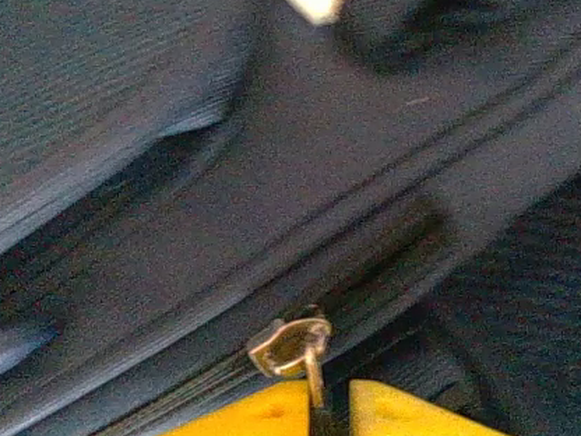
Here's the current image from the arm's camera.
How far does the camera sit from the zip track at column 178, row 393?
Options: 388 mm | 247 mm | 158 mm | 101 mm

101 mm

Depth reading at the spot at column 439, row 425?
Options: 36 mm | 51 mm | 73 mm | 104 mm

73 mm

Checking: how far is the spot at column 6, row 390 from my camera right now?
Options: 100 mm | 155 mm | 65 mm | 42 mm

100 mm

If I'm looking through this camera, how far away is the spot at column 401, row 147?
Options: 67 mm | 96 mm

96 mm

Distance from the spot at column 513, row 113 to the zip track at column 178, row 393?
Options: 38 mm | 159 mm | 19 mm | 78 mm

78 mm

From where this photo was taken, how far away is the spot at column 280, row 309?
Options: 13 mm | 50 mm | 98 mm | 25 mm

98 mm

